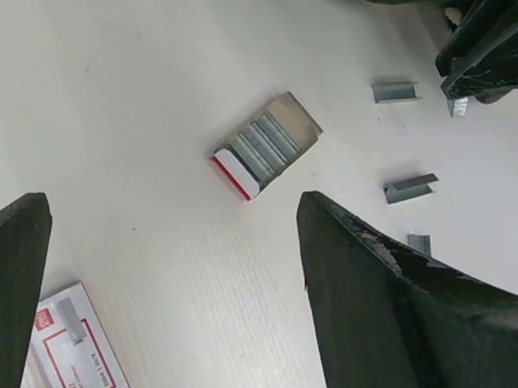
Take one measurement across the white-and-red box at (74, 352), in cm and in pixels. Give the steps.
Physical size ~ 3.8 cm
Edge pixels: (42, 367), (105, 338)
Apparent size = sqrt((105 - 42)**2 + (367 - 338)**2) = 69 px
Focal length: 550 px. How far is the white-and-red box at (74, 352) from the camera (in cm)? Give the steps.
Distance from the camera = focal length * physical size / apparent size = 550 * 3.8 / 69 = 30.3 cm
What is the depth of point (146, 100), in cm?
37.1
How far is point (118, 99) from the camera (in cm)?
36.6
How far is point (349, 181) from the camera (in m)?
0.39
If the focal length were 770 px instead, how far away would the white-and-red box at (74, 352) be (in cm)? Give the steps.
Distance from the camera = focal length * physical size / apparent size = 770 * 3.8 / 69 = 42.4 cm
